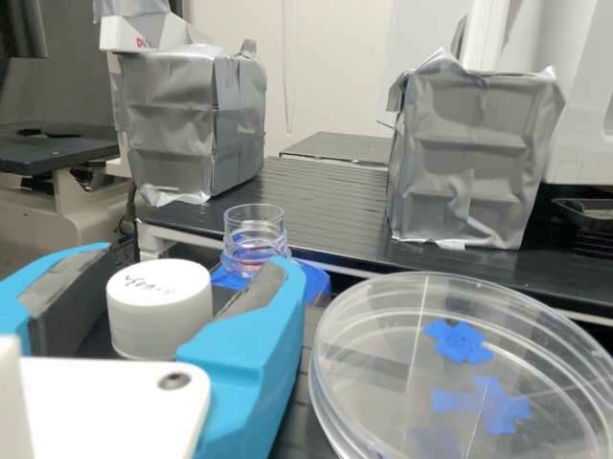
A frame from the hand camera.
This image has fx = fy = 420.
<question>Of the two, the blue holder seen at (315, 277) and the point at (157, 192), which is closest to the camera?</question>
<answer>blue holder seen at (315, 277)</answer>
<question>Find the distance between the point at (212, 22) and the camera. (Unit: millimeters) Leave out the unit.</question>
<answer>1153</answer>
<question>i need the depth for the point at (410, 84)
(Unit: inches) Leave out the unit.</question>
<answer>10.2</answer>
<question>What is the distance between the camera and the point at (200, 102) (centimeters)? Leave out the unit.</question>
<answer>32.9</answer>
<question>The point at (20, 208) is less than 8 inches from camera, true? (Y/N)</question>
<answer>N</answer>
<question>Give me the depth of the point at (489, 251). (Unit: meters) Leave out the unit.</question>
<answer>0.285</answer>
